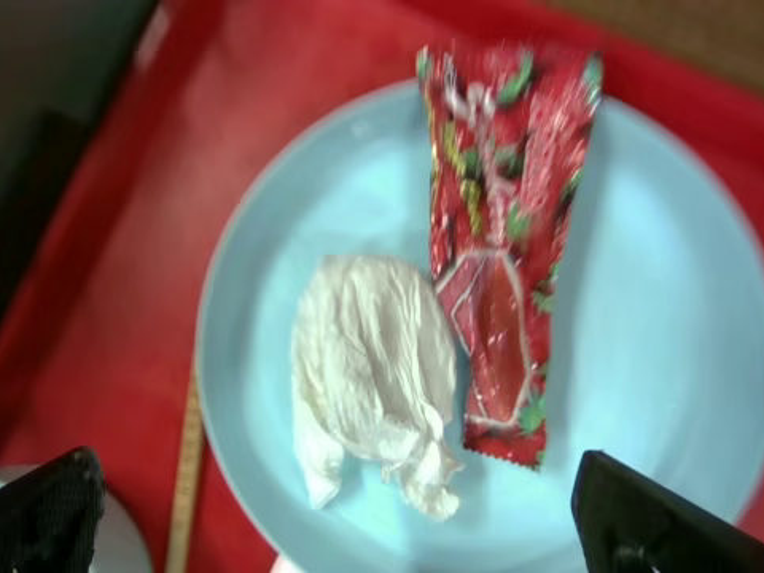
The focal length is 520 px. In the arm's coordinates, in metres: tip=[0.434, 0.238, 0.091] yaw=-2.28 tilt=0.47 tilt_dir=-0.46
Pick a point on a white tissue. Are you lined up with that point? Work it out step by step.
White tissue: at (371, 339)
Spot straight below the gripper: (364, 403)
Error right in the picture ≈ 0.002 m
Error up in the picture ≈ 0.020 m
Picture right, in the arm's axes = (cos(yaw), sin(yaw)) = (cos(-2.28), sin(-2.28)) = (-0.651, -0.759)
Picture up, in the arm's axes = (-sin(yaw), cos(yaw)) = (0.759, -0.651)
Move = error right * picture right + error up * picture up = 0.002 * (-0.651, -0.759) + 0.020 * (0.759, -0.651) = (0.014, -0.015) m
Goal = tip + move = (0.434, 0.238) + (0.014, -0.015) = (0.448, 0.223) m
Distance to move = sqrt(0.014^2 + (-0.015)^2) = 0.021 m
Lined up (within 0.02 m)? 0.021 >= 0.02, so no
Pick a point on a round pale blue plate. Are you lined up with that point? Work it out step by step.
Round pale blue plate: at (666, 387)
Spot straight below the gripper: (364, 403)
Error right in the picture ≈ 0.095 m
Error up in the picture ≈ 0.005 m
Picture right, in the arm's axes = (cos(yaw), sin(yaw)) = (cos(-2.28), sin(-2.28)) = (-0.651, -0.759)
Picture up, in the arm's axes = (-sin(yaw), cos(yaw)) = (0.759, -0.651)
Move = error right * picture right + error up * picture up = 0.095 * (-0.651, -0.759) + 0.005 * (0.759, -0.651) = (-0.058, -0.075) m
Goal = tip + move = (0.434, 0.238) + (-0.058, -0.075) = (0.376, 0.163) m
Distance to move = sqrt((-0.058)^2 + (-0.075)^2) = 0.095 m
Lined up (within 0.02 m)? 0.095 >= 0.02, so no
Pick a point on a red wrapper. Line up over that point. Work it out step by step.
Red wrapper: at (510, 96)
Spot straight below the gripper: (364, 403)
Error right in the picture ≈ 0.043 m
Error up in the picture ≈ 0.094 m
Picture right, in the arm's axes = (cos(yaw), sin(yaw)) = (cos(-2.28), sin(-2.28)) = (-0.651, -0.759)
Picture up, in the arm's axes = (-sin(yaw), cos(yaw)) = (0.759, -0.651)
Move = error right * picture right + error up * picture up = 0.043 * (-0.651, -0.759) + 0.094 * (0.759, -0.651) = (0.043, -0.094) m
Goal = tip + move = (0.434, 0.238) + (0.043, -0.094) = (0.477, 0.144) m
Distance to move = sqrt(0.043^2 + (-0.094)^2) = 0.103 m
Lined up already (within 0.02 m)? 0.103 >= 0.02, so no
